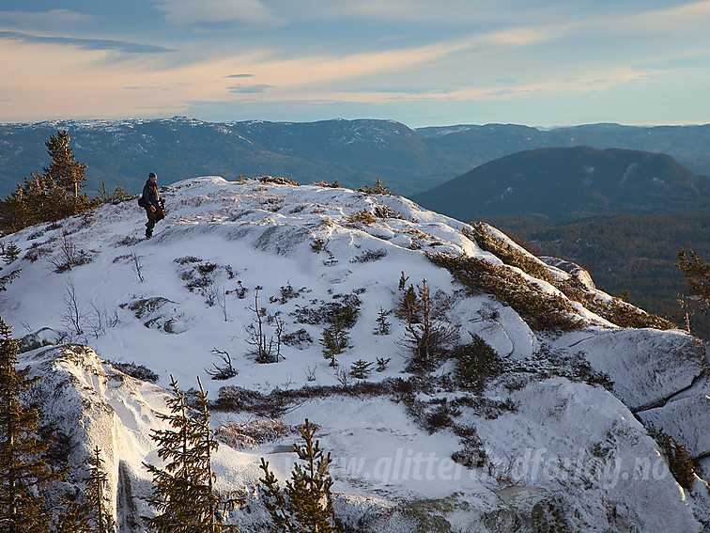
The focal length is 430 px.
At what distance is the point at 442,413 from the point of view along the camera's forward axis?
13809 millimetres

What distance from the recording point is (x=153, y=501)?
701 cm

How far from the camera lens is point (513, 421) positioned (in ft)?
43.9

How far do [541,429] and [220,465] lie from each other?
9133 mm

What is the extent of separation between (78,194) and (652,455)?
178 ft

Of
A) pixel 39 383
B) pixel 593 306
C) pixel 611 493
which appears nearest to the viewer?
pixel 39 383

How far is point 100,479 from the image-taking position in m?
6.59

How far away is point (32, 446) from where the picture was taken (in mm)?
6024

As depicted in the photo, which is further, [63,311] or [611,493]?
[63,311]

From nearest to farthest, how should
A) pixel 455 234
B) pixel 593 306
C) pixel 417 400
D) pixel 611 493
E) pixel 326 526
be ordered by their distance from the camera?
pixel 326 526, pixel 611 493, pixel 417 400, pixel 593 306, pixel 455 234

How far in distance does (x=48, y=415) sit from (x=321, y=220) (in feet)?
63.5

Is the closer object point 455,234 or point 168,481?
point 168,481

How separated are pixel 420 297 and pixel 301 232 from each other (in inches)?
323

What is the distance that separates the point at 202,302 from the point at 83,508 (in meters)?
12.8

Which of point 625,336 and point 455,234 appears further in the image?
point 455,234

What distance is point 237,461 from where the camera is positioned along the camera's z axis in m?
9.67

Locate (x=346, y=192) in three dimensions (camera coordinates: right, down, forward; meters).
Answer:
(-0.81, -6.61, 38.56)

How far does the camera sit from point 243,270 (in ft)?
69.7

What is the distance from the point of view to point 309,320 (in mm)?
18518

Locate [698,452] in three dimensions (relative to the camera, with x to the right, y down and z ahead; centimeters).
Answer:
(915, 496, 1193)

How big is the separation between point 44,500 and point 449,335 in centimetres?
1332

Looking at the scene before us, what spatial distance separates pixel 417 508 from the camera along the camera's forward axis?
30.8 ft

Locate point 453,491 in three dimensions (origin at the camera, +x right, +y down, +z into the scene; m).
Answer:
(2.39, 5.48, 10.68)
